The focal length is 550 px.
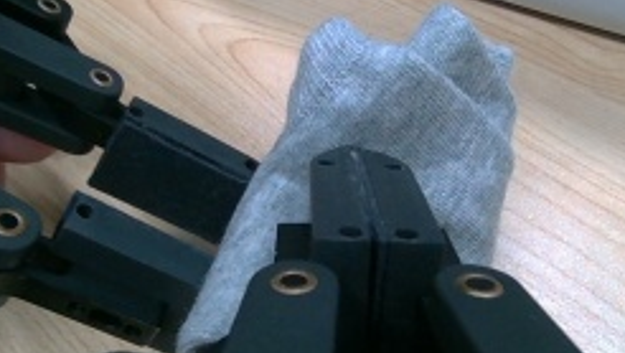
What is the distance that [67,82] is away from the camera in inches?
3.98

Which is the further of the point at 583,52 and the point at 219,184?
the point at 583,52

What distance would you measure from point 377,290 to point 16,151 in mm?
93

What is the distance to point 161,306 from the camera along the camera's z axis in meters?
0.094

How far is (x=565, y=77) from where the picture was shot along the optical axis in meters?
0.158

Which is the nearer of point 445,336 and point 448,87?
point 445,336

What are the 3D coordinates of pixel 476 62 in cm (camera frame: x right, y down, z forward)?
(2.8, -2.0, 9.5)

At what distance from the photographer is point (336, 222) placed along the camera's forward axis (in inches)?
2.95

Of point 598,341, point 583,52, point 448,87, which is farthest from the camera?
point 583,52

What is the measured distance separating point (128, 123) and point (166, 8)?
3.79 inches

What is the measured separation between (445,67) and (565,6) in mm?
96

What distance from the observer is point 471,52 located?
93mm

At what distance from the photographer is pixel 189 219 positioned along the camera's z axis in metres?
0.119

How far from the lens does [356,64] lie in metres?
0.089

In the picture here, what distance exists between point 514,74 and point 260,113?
0.245ft

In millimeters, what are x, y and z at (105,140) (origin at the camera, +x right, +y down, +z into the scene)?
(-44, -8, 117)

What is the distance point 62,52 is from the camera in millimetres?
107

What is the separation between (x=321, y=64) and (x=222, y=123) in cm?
7.4

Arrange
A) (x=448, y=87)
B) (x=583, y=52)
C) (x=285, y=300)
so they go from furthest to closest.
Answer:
(x=583, y=52), (x=448, y=87), (x=285, y=300)

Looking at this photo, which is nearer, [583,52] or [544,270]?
[544,270]

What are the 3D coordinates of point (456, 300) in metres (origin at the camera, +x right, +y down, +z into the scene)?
(0.017, 0.015, 0.065)

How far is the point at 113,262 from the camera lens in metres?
0.095
